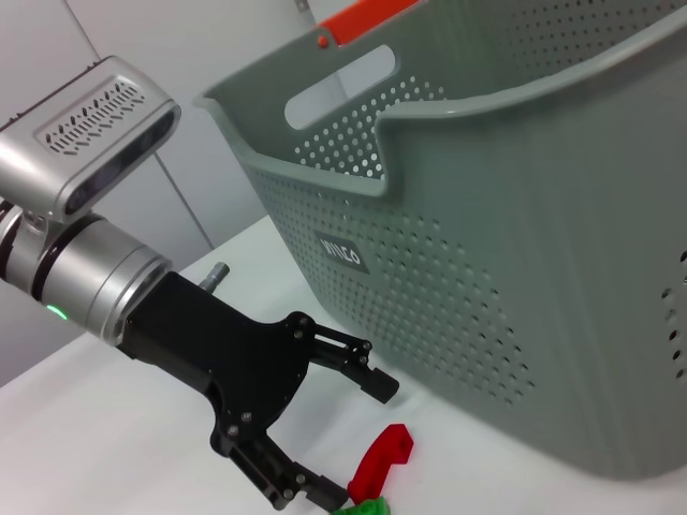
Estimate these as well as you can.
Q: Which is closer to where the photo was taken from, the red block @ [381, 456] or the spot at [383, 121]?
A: the spot at [383, 121]
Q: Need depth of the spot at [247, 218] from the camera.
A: 33.8 inches
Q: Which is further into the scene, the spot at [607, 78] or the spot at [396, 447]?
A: the spot at [396, 447]
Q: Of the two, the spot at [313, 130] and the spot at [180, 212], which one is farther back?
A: the spot at [180, 212]
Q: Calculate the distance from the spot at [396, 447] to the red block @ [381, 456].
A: 0.4 inches
